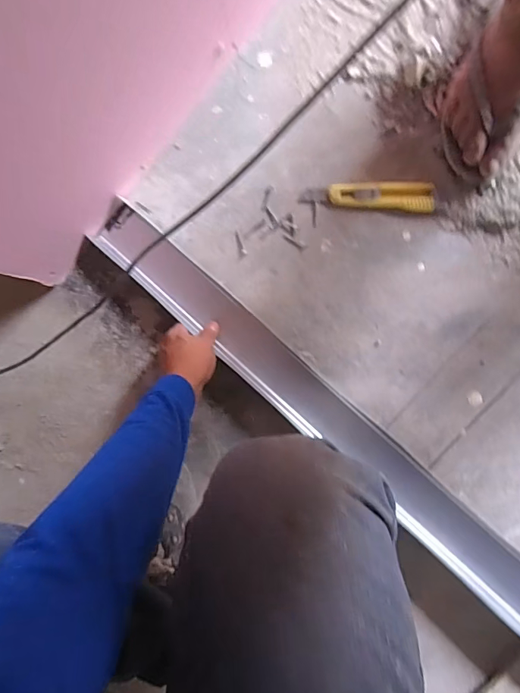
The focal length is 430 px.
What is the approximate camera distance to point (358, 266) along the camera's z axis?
598 millimetres

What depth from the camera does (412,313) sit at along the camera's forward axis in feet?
1.956

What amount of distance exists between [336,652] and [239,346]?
0.398m

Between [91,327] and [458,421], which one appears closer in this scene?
[458,421]

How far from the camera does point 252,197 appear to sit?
613mm

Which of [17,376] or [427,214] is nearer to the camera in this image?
[427,214]

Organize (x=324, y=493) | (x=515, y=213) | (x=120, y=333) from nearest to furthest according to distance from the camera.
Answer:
1. (x=324, y=493)
2. (x=515, y=213)
3. (x=120, y=333)

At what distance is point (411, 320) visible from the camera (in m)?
0.597

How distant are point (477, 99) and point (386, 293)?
0.249 meters

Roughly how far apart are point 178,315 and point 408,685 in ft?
1.554

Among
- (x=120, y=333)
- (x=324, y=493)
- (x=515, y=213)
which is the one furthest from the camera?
(x=120, y=333)

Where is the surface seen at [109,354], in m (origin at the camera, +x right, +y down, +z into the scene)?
(-0.230, 0.012, 0.650)

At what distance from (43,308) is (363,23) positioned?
2.029ft

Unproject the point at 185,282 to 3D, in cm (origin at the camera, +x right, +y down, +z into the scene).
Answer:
(-10.7, -9.2, 61.2)

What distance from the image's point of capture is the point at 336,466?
339 mm

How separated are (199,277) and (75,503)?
36.5 centimetres

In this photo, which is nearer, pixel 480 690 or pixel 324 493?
pixel 324 493

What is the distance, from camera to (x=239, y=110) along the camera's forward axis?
618 millimetres

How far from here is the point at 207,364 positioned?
53.9 cm

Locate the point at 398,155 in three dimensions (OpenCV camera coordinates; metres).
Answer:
(0.191, -0.263, 0.587)

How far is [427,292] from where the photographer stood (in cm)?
59.2

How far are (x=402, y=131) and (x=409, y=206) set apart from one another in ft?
0.342

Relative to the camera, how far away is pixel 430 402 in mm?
596
